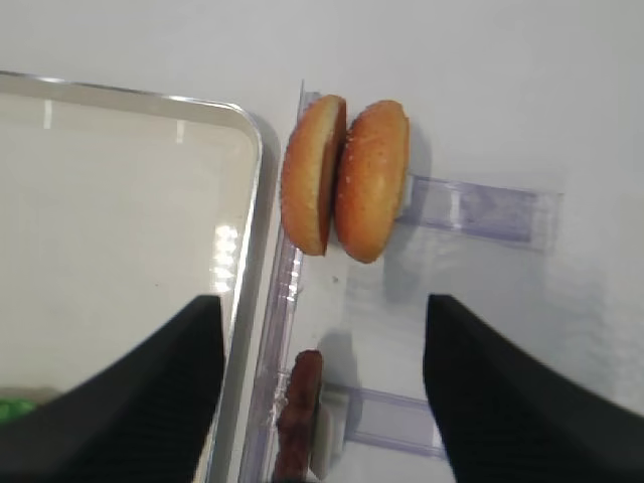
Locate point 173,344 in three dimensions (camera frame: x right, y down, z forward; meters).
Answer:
(-0.028, 0.022, 0.092)

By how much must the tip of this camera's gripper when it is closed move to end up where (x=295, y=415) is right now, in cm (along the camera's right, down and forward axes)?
(-1.4, 6.9, 12.2)

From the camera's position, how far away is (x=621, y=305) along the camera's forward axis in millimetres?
322

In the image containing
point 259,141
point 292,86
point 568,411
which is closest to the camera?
point 568,411

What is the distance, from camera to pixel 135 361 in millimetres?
86

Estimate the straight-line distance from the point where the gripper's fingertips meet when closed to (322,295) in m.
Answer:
0.216

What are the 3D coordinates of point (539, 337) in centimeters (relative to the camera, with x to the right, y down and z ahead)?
(14.1, 7.4, 32.5)

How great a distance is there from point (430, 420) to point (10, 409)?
0.276 m

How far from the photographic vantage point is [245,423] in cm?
33.7

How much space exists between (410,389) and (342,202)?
0.150 metres

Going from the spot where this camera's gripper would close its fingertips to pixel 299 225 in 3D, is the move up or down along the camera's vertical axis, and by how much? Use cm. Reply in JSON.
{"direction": "up", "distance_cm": 2.5}

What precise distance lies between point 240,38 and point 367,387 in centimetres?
25.9

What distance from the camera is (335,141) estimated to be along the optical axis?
25.9 cm

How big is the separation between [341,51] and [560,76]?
0.487 ft

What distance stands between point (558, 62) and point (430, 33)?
8.8 centimetres

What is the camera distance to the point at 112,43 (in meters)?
0.358

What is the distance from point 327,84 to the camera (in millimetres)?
345

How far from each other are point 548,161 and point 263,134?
0.638 feet

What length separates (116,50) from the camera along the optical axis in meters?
0.358

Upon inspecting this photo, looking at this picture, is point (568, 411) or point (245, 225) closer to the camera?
point (568, 411)

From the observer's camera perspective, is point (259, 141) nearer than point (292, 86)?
Yes

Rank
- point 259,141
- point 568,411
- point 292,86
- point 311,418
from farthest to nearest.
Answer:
point 292,86 > point 259,141 > point 311,418 > point 568,411

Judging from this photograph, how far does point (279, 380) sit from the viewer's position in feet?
1.103

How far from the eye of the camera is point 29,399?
1.139ft

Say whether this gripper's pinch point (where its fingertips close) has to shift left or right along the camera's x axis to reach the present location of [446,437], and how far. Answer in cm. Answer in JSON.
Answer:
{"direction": "right", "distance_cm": 2.7}

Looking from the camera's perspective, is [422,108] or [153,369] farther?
[422,108]

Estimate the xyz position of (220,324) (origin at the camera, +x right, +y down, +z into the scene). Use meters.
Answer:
(-0.026, 0.024, 0.121)
